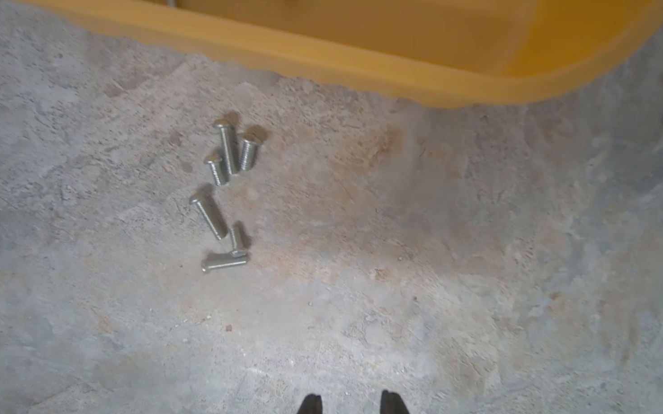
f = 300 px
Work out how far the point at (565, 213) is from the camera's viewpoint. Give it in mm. 148 mm
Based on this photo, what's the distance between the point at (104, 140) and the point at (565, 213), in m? 0.237 m
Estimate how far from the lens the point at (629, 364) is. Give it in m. 0.152 m
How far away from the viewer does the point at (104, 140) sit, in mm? 163 mm
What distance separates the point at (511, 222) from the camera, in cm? 15.0 cm
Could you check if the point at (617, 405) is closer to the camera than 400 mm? Yes
